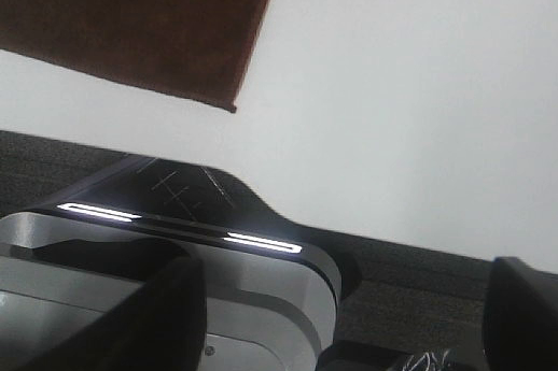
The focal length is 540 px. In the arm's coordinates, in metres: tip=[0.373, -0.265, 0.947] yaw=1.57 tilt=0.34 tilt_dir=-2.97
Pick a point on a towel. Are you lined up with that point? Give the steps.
Towel: pixel (140, 5)
Where the gripper would land: (357, 202)
Gap right in the image: about -0.133 m
Gap up in the image: about 0.117 m
Image right, in the arm's axes = (cos(yaw), sin(yaw)) = (cos(1.57), sin(1.57)) = (0.001, 1.000)
Image up, in the arm's axes = (-sin(yaw), cos(yaw)) = (-1.000, 0.001)
Move = gap right * image right + gap up * image up = -0.133 * (0.001, 1.000) + 0.117 * (-1.000, 0.001) = (-0.117, -0.133) m
Target = tip + move = (0.373, -0.265) + (-0.117, -0.133) = (0.256, -0.398) m
Distance to move = sqrt((-0.117)^2 + (-0.133)^2) = 0.177 m
Lined up (within 0.02 m)? 0.177 >= 0.02, so no
